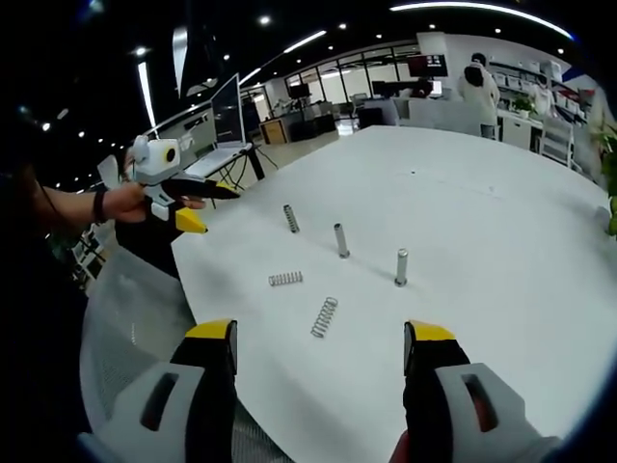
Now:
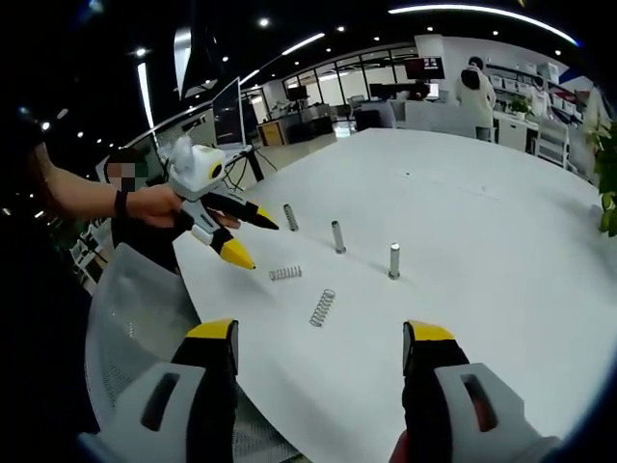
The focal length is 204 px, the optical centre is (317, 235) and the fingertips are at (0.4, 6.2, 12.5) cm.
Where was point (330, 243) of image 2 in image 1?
[332, 247]
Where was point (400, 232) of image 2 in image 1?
[404, 233]
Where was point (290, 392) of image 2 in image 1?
[291, 390]
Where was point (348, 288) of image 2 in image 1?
[351, 296]
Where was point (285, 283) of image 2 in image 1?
[286, 289]
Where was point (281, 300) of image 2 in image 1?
[282, 307]
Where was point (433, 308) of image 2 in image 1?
[437, 312]
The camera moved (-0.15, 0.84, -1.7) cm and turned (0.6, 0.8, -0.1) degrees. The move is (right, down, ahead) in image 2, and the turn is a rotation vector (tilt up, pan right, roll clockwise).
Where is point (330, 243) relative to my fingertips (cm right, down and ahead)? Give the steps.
Same point in image 1: (332, 247)
Lens distortion: small
Without the rotation = (332, 247) rotated by (-0.6, -0.8, 0.1) degrees = (329, 249)
Shift in y = 249 − 243 = 6 px, too small to triangulate
Depth ≈ 36.5 cm
Right of the camera = (x − centre x) × depth ÷ focal length = (330 − 317) × 36.5 ÷ 204 = 2.3 cm
Down from the camera = (y − centre y) × depth ÷ focal length = (243 − 235) × 36.5 ÷ 204 = 1.4 cm
Offset = (right, down, depth) − fingertips = (2.3, 1.4, 36.5) − (0.4, 6.2, 12.5) = (1.9, -4.8, 24.0) cm
Between the fingers? no
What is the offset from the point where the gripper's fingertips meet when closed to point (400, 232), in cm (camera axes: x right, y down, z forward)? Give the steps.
Same point in image 1: (404, 233)
Lens distortion: small
Without the rotation = (404, 233) rotated by (-0.6, -0.8, 0.1) degrees = (401, 235)
Shift in y = 235 − 232 = 3 px, too small to triangulate
Depth ≈ 34.0 cm
Right of the camera ≈ 14.7 cm
Down from the camera ≈ -0.5 cm
Offset = (right, down, depth) − fingertips = (14.7, -0.5, 34.0) − (0.4, 6.2, 12.5) = (14.3, -6.7, 21.5) cm
Between the fingers? no
